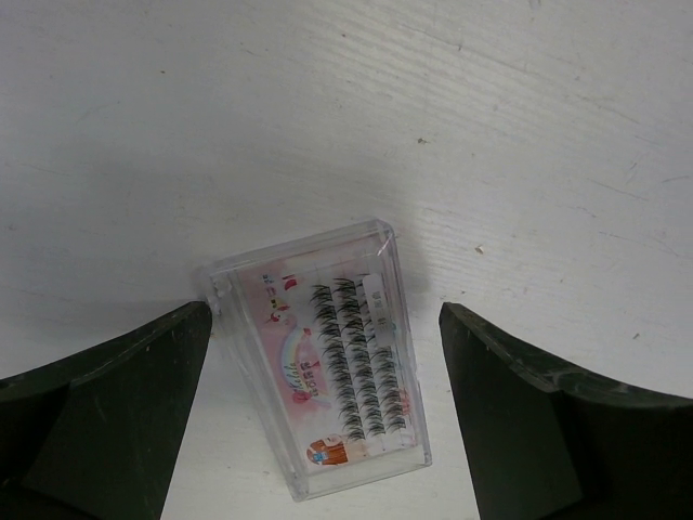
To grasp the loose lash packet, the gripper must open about 0.067m.
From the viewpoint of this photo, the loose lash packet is 0.178m away.
